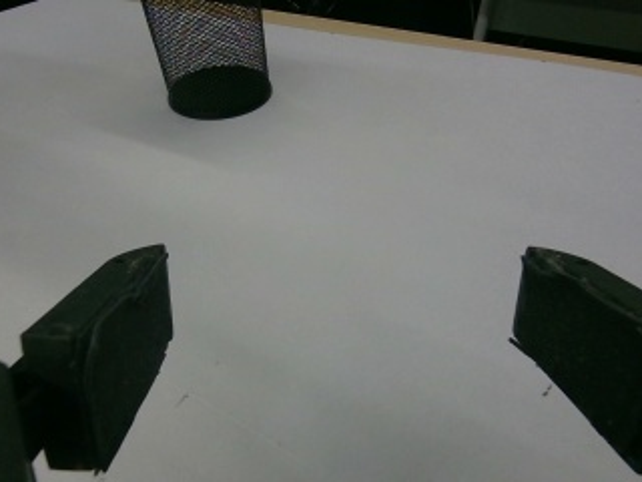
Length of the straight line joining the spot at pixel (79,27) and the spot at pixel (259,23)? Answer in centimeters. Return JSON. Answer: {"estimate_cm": 29.4}
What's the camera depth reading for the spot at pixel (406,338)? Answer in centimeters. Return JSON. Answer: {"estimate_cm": 18.9}
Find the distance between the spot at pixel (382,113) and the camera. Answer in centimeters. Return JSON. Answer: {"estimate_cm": 32.5}
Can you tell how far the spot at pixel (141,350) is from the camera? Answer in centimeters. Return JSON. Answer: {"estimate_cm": 7.7}
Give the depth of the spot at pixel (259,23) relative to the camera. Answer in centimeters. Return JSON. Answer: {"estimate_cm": 30.6}
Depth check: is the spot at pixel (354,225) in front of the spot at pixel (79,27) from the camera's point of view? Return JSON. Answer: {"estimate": true}
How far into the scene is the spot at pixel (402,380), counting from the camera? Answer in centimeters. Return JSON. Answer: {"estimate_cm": 17.5}
